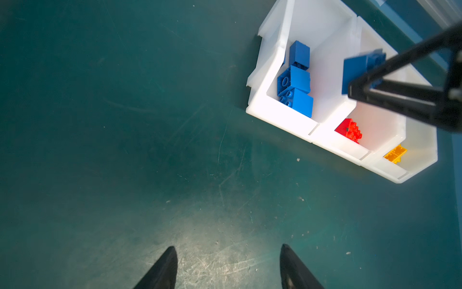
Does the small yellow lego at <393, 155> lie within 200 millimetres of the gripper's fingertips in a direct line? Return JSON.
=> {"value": false}
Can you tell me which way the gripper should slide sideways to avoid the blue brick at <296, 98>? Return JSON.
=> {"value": "left"}
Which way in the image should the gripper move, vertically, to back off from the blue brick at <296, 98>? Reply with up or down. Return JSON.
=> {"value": "down"}
